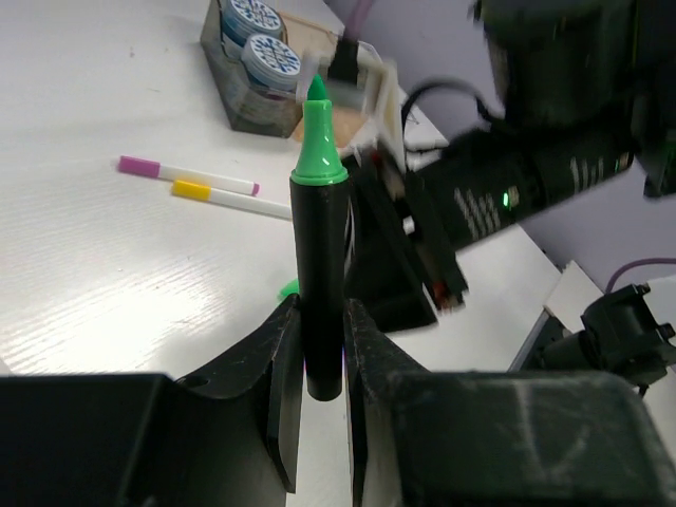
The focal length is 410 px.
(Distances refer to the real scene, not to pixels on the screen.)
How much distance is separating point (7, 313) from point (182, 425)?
0.279 meters

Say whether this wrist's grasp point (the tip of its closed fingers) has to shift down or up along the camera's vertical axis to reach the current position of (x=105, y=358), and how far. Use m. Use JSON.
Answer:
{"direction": "down", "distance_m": 0.046}

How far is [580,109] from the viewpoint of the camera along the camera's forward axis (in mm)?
181

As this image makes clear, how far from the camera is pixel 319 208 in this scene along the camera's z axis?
114 millimetres

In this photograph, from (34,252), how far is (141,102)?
0.621ft

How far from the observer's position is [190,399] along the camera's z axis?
0.037 m

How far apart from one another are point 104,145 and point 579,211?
2.248 feet

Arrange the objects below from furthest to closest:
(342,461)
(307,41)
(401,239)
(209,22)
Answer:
(307,41)
(209,22)
(401,239)
(342,461)

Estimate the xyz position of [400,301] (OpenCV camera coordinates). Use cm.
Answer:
(3.5, 2.4, 24.1)

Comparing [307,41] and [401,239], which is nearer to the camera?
[401,239]

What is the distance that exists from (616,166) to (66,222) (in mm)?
348

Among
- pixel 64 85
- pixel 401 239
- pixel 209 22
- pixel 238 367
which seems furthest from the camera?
pixel 209 22

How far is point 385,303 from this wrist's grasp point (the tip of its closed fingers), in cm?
9.9

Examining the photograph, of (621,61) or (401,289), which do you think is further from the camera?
(401,289)

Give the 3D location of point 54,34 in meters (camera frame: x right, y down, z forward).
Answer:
(-0.266, -0.209, 0.380)

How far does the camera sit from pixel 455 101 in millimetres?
741

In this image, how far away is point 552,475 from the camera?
29 millimetres

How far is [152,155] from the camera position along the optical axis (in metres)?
0.364

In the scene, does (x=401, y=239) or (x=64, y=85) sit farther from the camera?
(x=64, y=85)

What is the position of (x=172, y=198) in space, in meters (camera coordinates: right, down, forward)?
(-0.144, -0.052, 0.352)

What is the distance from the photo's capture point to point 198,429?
0.039 metres

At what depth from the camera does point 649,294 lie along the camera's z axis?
395 mm

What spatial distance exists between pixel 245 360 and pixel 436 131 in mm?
710

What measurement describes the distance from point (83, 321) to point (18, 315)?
34 mm

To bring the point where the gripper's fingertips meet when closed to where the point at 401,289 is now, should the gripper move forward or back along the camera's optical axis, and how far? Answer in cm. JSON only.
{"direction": "forward", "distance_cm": 8.8}

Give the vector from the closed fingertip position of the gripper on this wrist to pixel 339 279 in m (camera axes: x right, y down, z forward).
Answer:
(0.005, -0.010, -0.023)

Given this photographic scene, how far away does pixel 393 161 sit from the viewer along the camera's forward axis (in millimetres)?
203
